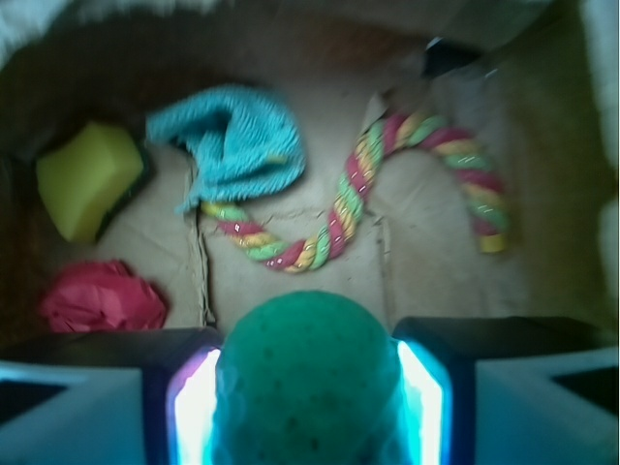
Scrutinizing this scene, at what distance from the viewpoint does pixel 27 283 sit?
0.569ft

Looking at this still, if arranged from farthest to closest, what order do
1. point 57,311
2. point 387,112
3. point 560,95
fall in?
point 387,112 > point 57,311 > point 560,95

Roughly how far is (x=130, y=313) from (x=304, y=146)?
0.13m

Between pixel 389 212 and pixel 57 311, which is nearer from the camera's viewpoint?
pixel 57 311

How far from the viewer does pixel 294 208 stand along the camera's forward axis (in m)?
0.19

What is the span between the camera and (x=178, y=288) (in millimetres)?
185

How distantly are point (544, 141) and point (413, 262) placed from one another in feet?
0.28

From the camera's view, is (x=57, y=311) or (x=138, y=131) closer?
(x=57, y=311)

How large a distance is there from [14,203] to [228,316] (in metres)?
0.14

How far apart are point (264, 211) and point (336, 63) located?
93 mm

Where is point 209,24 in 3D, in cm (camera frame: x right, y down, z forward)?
(-4.0, -9.9, 14.4)

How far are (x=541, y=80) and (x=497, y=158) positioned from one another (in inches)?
1.70

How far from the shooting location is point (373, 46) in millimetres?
171

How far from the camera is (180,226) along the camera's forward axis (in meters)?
0.19

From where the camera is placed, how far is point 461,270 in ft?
0.60

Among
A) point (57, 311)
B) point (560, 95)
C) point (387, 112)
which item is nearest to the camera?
point (560, 95)

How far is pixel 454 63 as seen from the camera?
0.17 metres

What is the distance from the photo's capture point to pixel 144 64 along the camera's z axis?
0.503 feet

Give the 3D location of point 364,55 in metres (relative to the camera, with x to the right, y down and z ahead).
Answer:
(0.039, -0.101, 0.175)

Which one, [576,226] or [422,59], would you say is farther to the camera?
[422,59]

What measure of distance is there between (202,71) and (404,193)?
0.13 meters

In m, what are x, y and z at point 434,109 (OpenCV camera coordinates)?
(0.079, -0.072, 0.177)

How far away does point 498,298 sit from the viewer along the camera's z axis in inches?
7.02
